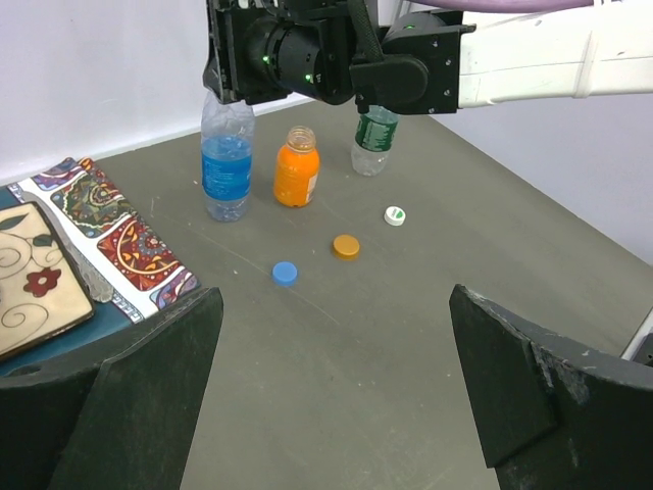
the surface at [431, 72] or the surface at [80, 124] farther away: the surface at [80, 124]
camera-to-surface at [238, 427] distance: 398 mm
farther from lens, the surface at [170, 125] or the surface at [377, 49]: the surface at [170, 125]
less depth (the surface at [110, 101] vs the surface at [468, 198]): the surface at [110, 101]
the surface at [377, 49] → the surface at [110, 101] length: 508 mm
